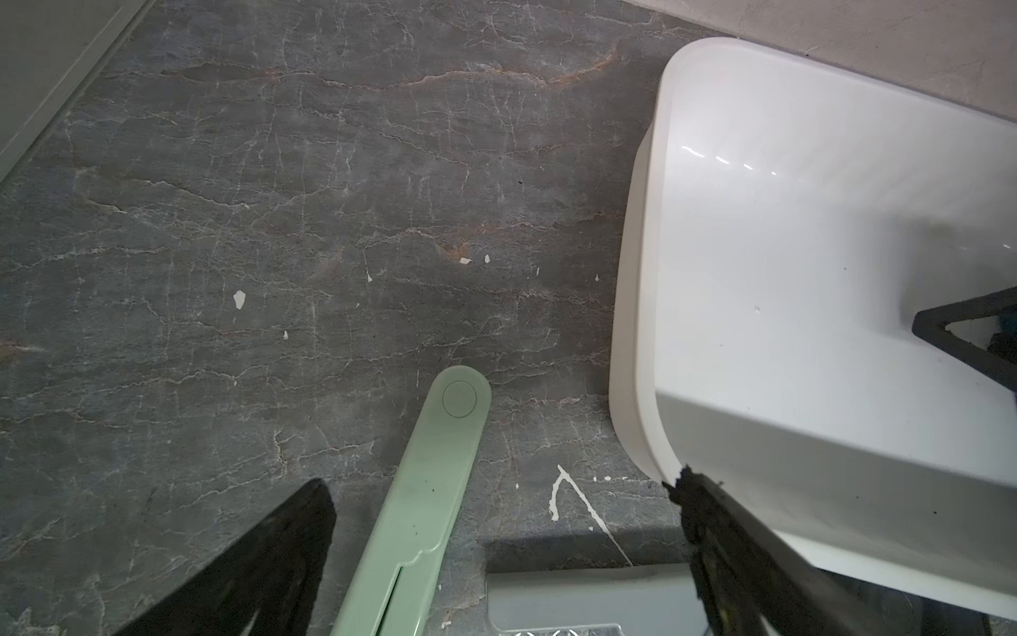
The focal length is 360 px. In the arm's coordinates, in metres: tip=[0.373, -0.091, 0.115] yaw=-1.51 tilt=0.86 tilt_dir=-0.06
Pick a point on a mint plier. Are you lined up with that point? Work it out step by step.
Mint plier: at (435, 496)
Spot straight below the gripper: (482, 481)
Offset right in the image: about -0.022 m
Offset up in the image: about -0.005 m
Image right, in the arm's axes = (cos(yaw), sin(yaw)) = (cos(-1.51), sin(-1.51)) = (0.061, -0.998)
Image up, in the arm's axes = (-sin(yaw), cos(yaw)) = (0.998, 0.061)
Move = offset right * image right + offset up * image up = -0.022 * (0.061, -0.998) + (-0.005) * (0.998, 0.061) = (-0.006, 0.022) m
Target = tip + move = (0.373, -0.091) + (-0.006, 0.022) = (0.367, -0.069) m
Length of the move = sqrt((-0.006)^2 + 0.022^2) = 0.023 m
Lined up (within 0.02 m)? 0.023 >= 0.02, so no
